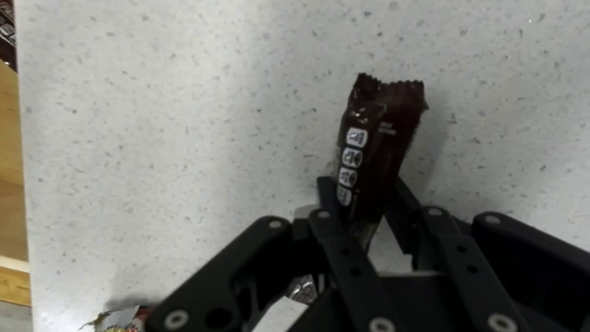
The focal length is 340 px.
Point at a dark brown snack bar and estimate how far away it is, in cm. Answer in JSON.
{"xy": [388, 105], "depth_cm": 12.3}
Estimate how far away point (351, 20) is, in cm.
13.6
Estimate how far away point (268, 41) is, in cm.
14.0
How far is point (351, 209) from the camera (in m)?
0.142
